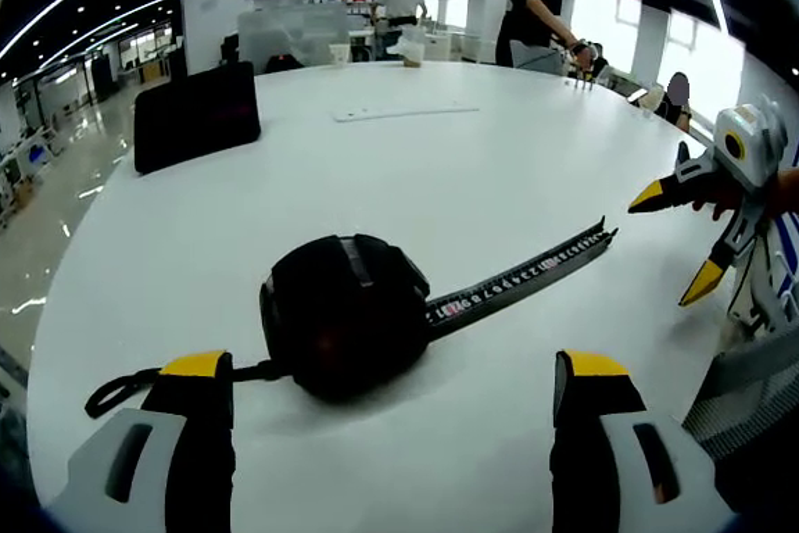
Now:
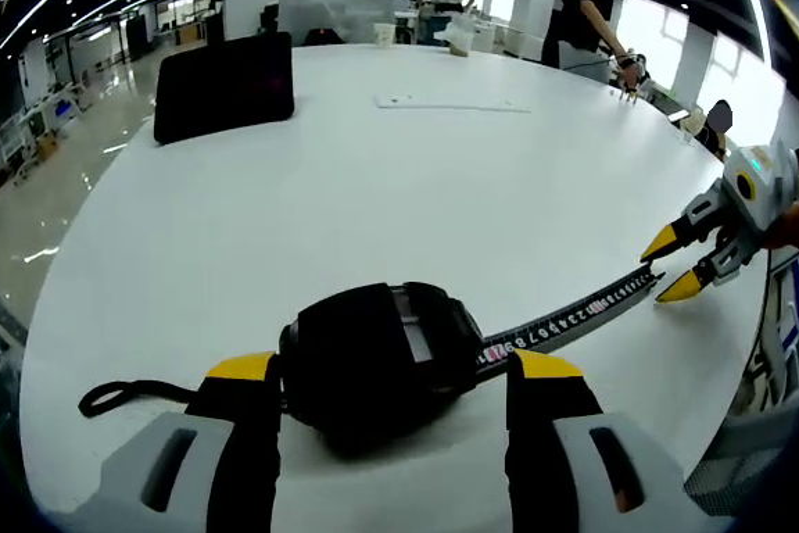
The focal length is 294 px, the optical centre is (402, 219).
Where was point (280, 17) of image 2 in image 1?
[241, 47]
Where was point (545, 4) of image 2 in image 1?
[498, 7]
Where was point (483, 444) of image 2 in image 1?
[455, 395]
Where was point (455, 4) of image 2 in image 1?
[409, 17]
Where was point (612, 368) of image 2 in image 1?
[576, 319]
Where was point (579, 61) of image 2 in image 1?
[531, 57]
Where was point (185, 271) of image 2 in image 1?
[176, 277]
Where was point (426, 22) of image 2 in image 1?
[382, 38]
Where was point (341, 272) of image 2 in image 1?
hidden
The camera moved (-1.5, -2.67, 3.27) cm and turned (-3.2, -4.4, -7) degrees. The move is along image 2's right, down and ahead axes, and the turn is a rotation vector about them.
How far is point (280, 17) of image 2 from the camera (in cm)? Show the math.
Same point in image 1: (241, 47)
Lens distortion: too large to triangulate
Estimated depth ≈ 84.4 cm
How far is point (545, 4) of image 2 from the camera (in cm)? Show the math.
Same point in image 1: (498, 7)
Lens distortion: too large to triangulate
Estimated depth ≈ 410.2 cm
